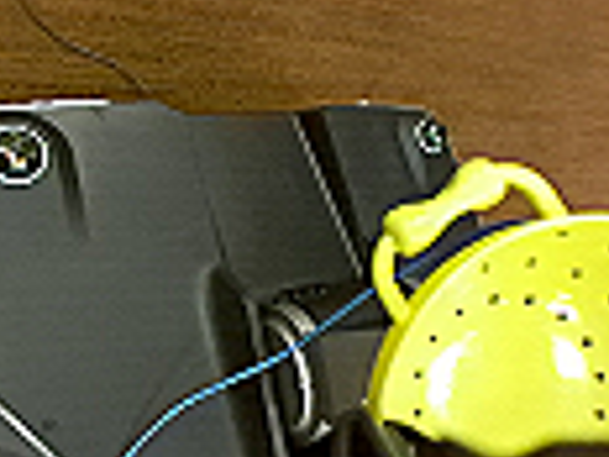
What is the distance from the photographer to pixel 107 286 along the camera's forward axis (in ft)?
1.377

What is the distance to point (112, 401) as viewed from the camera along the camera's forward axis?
0.394 m

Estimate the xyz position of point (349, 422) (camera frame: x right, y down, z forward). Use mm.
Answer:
(12, 51, 125)

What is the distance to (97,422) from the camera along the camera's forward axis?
0.385 meters

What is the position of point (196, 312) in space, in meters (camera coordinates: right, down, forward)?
(-0.101, 0.079, 0.444)

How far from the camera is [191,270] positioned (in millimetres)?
455

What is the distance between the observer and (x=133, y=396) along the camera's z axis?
15.82 inches

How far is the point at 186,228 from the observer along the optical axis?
1.533 feet

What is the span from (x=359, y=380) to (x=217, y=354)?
0.448 ft

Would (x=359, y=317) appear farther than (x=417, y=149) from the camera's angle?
No

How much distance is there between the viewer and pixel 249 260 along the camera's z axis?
531mm

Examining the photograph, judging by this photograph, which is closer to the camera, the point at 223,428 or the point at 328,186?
the point at 223,428

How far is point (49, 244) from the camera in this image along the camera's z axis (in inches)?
16.12

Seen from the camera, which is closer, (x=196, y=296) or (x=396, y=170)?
(x=196, y=296)

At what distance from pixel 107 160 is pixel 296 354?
0.848 ft

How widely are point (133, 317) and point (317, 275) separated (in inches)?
8.85

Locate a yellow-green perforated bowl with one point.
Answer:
(559, 333)

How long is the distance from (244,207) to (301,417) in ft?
0.824
